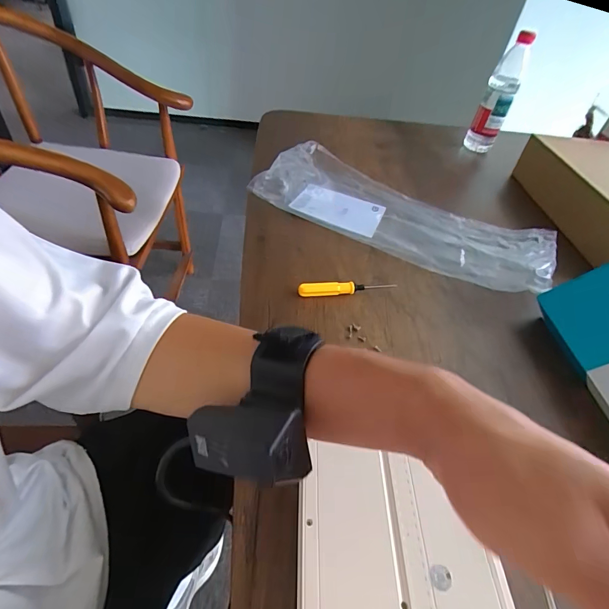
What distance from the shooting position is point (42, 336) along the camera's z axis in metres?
0.225

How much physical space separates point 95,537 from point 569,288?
590 mm

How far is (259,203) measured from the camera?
23.16 inches

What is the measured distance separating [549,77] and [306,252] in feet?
2.261

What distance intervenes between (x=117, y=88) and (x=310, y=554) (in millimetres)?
2612

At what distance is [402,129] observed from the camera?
960 mm

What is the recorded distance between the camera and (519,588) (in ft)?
0.884

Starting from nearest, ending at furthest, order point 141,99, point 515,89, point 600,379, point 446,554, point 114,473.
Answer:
point 446,554 < point 600,379 < point 114,473 < point 515,89 < point 141,99

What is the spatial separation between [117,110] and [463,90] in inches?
83.84

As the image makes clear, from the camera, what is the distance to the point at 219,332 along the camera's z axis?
24.6 cm

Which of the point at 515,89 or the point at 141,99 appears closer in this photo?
the point at 515,89

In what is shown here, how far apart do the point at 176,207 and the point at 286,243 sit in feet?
3.126

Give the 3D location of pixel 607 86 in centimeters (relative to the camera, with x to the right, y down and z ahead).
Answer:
(64.7, -46.5, 79.1)

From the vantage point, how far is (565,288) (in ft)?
1.457

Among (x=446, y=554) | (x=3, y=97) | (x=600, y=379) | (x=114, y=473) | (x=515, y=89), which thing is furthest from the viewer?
(x=3, y=97)

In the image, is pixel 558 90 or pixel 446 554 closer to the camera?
pixel 446 554

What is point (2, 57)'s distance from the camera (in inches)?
41.86

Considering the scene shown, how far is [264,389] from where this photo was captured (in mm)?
211

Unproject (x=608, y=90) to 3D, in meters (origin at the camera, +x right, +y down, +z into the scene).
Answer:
(0.652, -0.461, 0.797)

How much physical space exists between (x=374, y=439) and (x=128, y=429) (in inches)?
16.72

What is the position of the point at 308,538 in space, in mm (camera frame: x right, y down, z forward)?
(2, 163, 259)

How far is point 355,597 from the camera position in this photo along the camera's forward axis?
238mm

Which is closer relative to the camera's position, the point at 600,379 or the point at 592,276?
the point at 600,379
